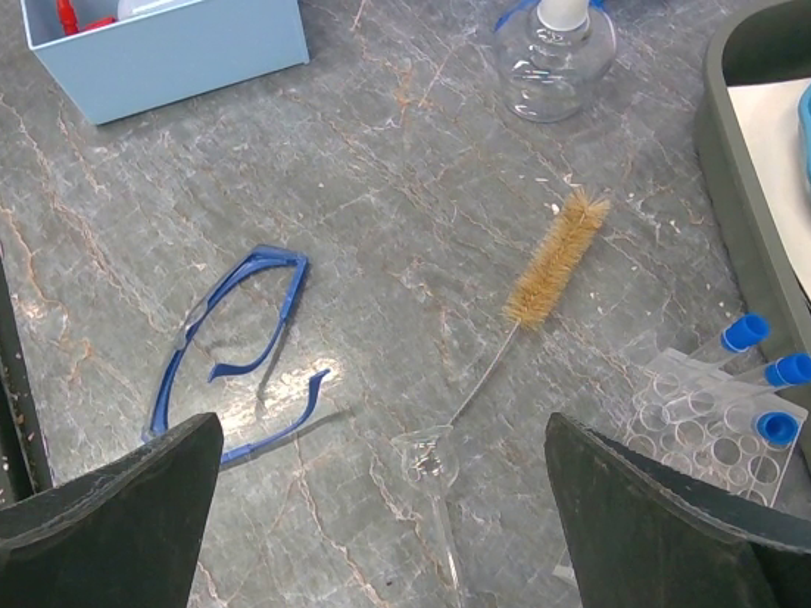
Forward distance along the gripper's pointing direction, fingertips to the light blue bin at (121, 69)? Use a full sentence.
The fingertips would come level with the light blue bin after a forward move of 12.1 inches.
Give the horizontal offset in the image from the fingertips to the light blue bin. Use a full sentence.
The left/right displacement of the light blue bin relative to the tool tip is 6.8 inches to the left.
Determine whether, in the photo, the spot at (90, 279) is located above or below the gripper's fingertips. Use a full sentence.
In the photo, the spot at (90, 279) is above the gripper's fingertips.
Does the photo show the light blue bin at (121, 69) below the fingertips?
No.
